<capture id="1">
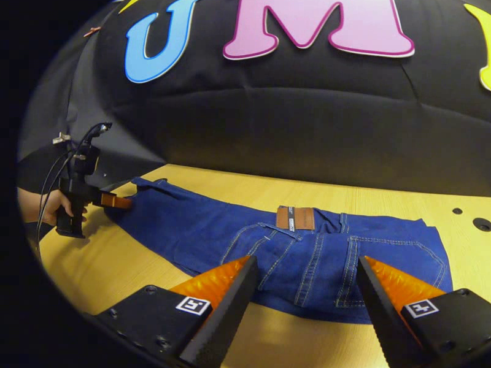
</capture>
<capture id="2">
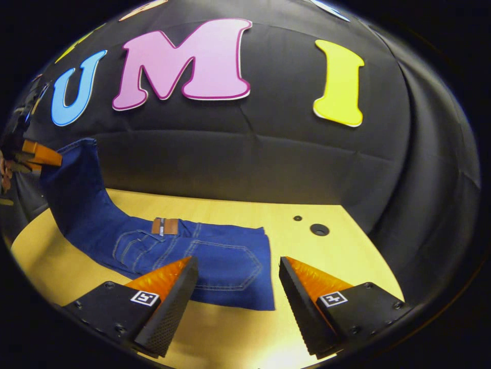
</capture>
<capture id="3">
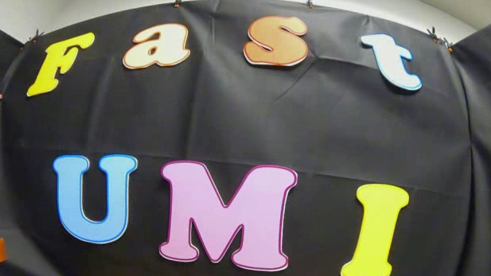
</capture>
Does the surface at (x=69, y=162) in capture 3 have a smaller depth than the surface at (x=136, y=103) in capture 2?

no

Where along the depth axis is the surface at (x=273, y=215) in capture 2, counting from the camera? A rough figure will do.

45 cm

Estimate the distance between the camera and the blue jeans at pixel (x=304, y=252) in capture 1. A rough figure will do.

22 cm

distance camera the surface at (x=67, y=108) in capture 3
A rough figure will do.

80 cm

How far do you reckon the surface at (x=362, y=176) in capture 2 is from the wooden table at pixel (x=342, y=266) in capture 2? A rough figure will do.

32 cm

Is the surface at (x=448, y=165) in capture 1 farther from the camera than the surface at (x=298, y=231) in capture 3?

no

